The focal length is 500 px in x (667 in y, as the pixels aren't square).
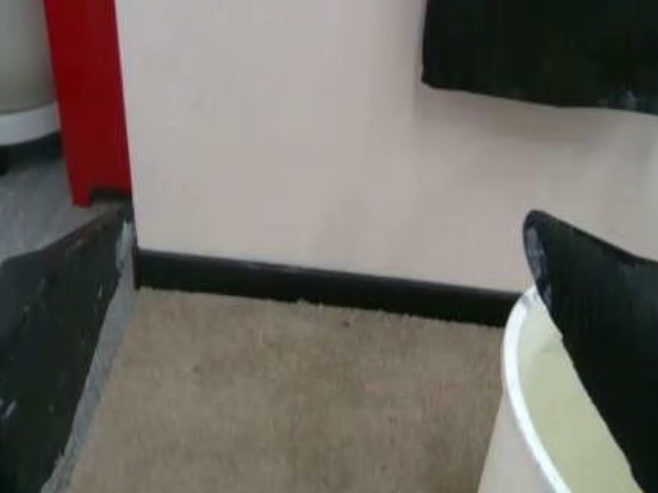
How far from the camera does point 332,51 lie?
24.78 inches

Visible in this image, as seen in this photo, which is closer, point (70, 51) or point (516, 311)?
point (516, 311)

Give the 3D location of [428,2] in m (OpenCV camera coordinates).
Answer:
(0.113, -0.210, 0.577)

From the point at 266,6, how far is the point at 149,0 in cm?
14.7

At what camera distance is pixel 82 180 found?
2.817 ft

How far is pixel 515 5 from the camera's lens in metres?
0.564

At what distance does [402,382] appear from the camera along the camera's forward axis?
73.2cm

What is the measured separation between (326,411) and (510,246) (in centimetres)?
32.7

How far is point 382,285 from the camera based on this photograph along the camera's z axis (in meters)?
0.790

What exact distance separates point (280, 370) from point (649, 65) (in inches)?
20.89

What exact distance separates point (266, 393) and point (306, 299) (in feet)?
0.482

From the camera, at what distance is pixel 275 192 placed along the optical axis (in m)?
0.720

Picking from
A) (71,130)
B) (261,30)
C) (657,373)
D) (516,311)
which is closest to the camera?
(657,373)

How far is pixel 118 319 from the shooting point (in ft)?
2.432

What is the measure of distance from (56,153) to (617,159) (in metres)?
1.000

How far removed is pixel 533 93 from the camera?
606 mm

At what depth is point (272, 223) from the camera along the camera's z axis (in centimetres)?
74.4

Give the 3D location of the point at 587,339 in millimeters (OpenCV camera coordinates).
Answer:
(53, 14, 108)

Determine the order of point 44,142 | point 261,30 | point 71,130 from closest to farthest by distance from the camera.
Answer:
point 261,30 < point 71,130 < point 44,142

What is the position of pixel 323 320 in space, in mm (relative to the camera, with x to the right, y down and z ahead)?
(-10, 86, 783)

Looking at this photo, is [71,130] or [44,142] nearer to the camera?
[71,130]

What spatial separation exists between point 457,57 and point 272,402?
0.408 meters

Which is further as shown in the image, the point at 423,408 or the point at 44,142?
the point at 44,142
